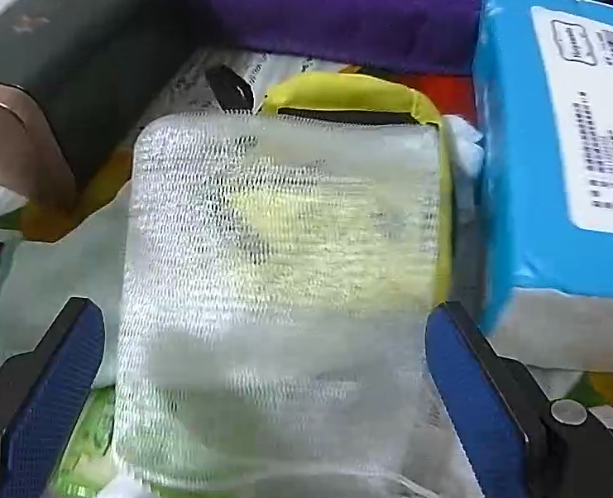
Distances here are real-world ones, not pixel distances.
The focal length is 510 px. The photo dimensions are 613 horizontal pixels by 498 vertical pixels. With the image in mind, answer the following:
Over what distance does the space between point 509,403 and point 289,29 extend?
8.55 inches

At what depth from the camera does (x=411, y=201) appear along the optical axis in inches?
5.11

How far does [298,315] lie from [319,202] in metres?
0.030

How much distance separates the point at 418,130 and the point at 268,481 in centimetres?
10.2

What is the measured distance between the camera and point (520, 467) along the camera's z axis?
0.234 ft

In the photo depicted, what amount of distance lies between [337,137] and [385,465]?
0.088 m

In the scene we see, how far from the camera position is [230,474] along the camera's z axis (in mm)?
125

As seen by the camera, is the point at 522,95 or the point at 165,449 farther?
the point at 522,95

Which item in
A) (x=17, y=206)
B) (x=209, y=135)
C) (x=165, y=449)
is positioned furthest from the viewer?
(x=17, y=206)

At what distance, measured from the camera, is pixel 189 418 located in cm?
12.7

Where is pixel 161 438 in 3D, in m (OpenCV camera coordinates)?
(-0.037, 0.051, 0.125)

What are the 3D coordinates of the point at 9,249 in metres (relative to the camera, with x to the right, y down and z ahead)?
(-0.115, 0.004, 0.176)

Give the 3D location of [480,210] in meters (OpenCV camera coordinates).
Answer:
(0.062, -0.012, 0.173)

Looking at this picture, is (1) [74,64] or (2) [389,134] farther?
(1) [74,64]

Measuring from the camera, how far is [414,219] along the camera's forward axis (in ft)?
0.423

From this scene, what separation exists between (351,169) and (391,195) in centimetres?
1.3

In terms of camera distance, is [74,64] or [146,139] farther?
[74,64]

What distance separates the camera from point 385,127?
0.137m

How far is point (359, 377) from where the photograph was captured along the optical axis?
0.410ft

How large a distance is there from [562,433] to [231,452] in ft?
0.277

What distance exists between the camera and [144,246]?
143mm

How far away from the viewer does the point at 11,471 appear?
6.4 centimetres

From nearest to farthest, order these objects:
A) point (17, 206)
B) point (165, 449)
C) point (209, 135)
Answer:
point (165, 449) < point (209, 135) < point (17, 206)
